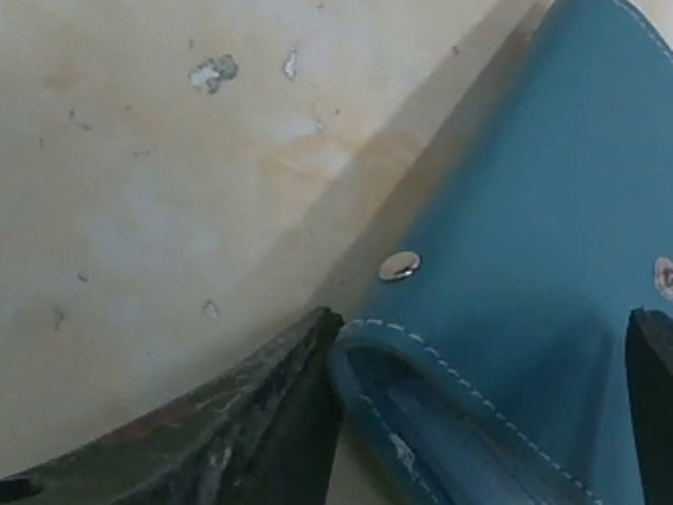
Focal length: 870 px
1. Judge whether the spot at (x=236, y=497) lies more than 20 cm away from the camera. Yes or no?
No
2. How far does the camera sit from the spot at (x=278, y=491)? Measure in cm.
Its depth is about 11.4 cm.
3. What's the depth to the spot at (x=368, y=477)? Measure in cm.
Roughly 15.8 cm.
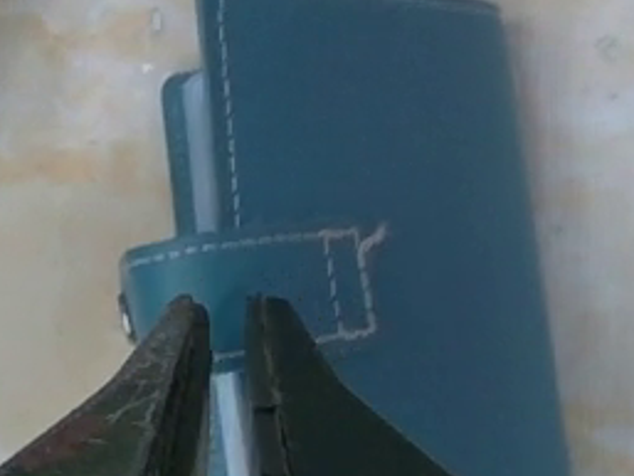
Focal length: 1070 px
4. Judge whether the spot at (x=55, y=102) lies more than 60 cm away from the camera. Yes or no?
No
5. How far does the camera sit from the spot at (x=543, y=193)? Measure in cm.
Its depth is about 22.3 cm.
6. What's the depth to the spot at (x=573, y=127)? Measure in cm.
Roughly 22.2 cm.
